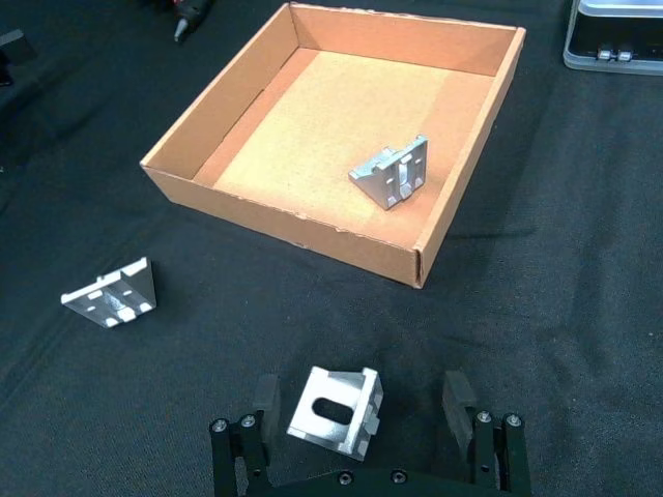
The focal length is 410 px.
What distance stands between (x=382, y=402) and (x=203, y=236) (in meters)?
0.163

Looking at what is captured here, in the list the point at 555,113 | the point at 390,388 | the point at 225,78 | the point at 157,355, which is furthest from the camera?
the point at 225,78

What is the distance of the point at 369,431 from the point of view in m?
0.187

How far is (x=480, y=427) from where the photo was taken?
13.0cm

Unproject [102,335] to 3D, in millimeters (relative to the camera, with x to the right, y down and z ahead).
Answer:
(-144, 55, 255)

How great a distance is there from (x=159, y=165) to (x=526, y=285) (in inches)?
9.77

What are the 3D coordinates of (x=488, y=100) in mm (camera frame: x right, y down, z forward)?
(98, -92, 251)

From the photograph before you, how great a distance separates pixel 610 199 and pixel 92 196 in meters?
0.370

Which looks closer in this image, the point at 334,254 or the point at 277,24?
the point at 334,254

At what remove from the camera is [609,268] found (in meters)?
0.225

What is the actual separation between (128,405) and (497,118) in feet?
1.009

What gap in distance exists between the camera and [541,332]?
21.2 cm

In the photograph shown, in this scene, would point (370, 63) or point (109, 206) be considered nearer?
point (109, 206)

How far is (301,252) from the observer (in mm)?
262

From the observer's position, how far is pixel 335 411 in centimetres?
20.6

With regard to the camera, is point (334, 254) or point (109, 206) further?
point (109, 206)

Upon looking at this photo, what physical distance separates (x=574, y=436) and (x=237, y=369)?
0.562ft

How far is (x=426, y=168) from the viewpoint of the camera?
26.1cm

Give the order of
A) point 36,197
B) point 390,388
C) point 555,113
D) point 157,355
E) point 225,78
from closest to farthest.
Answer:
point 390,388, point 157,355, point 555,113, point 225,78, point 36,197

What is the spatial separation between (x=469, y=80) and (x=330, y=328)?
229 millimetres

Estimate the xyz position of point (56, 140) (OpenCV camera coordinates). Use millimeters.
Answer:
(-252, -101, 372)

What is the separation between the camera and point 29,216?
0.324m

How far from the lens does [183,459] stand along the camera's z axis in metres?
0.209
